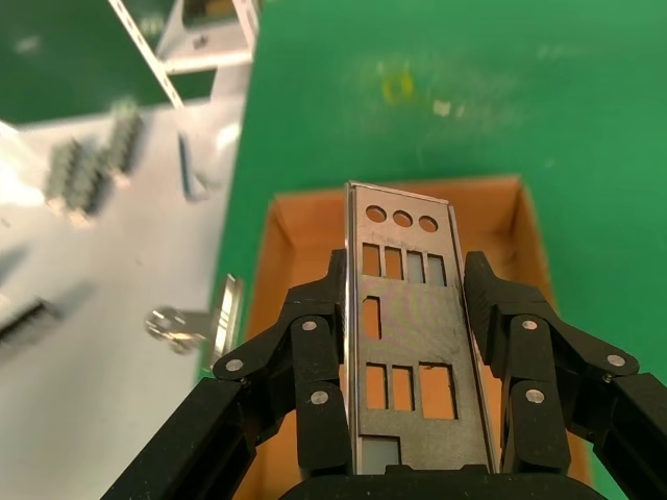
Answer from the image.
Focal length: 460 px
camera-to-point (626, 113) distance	0.39 meters.
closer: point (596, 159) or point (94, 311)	Point (596, 159).
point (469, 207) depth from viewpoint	0.33 meters.
